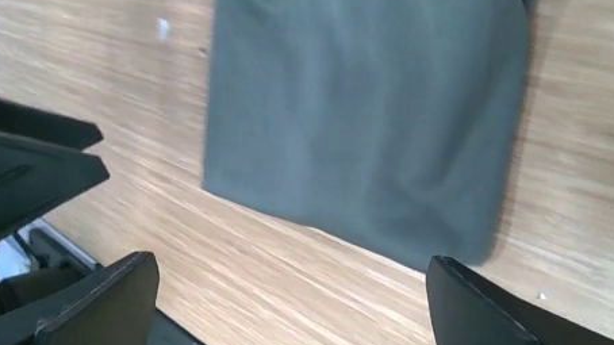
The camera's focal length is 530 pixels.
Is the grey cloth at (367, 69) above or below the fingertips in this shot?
Above
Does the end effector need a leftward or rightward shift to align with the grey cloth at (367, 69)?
Right
